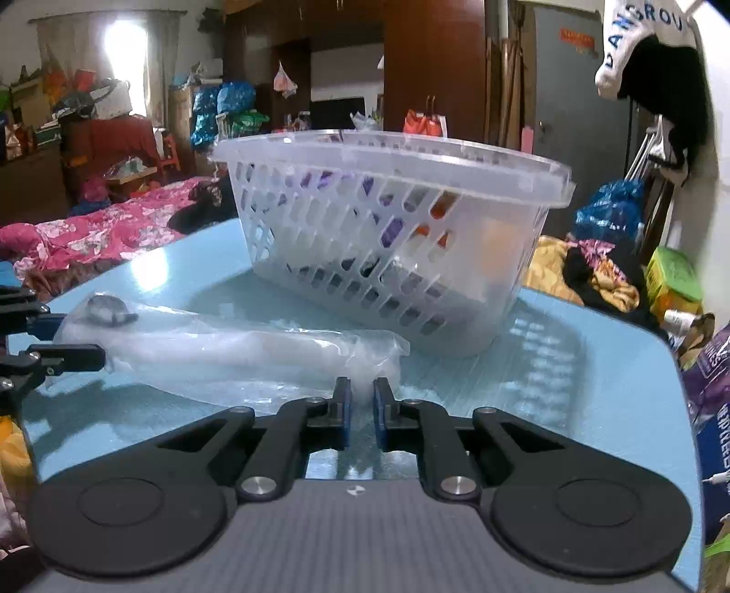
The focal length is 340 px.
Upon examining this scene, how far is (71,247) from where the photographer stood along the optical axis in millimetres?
960

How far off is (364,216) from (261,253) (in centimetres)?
13.9

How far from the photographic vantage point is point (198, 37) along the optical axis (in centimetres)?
262.4

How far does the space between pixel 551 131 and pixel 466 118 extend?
667 mm

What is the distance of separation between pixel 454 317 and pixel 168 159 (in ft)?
11.924

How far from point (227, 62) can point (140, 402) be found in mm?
3872

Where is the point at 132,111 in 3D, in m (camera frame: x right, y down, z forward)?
(-2.135, -1.820, 2.273)

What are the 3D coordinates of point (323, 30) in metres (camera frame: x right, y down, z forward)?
(-0.312, -2.302, 2.145)

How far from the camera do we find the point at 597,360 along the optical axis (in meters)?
0.218

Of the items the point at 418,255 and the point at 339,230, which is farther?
the point at 339,230

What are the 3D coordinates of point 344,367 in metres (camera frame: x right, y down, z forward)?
(-0.007, 0.028, 0.154)

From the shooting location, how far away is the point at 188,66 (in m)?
2.709

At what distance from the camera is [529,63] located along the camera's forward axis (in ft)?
6.108

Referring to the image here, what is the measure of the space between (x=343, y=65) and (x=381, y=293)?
3.354 m

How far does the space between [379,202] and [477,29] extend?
2.445 m

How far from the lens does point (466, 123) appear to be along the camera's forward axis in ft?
6.661

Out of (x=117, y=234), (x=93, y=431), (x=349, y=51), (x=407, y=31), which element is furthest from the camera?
(x=349, y=51)

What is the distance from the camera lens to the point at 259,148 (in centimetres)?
21.9

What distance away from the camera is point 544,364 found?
8.58 inches

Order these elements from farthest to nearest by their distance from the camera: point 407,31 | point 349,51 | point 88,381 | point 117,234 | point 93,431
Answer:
point 349,51 → point 407,31 → point 117,234 → point 88,381 → point 93,431

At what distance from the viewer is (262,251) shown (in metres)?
0.303

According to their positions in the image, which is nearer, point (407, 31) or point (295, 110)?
point (407, 31)
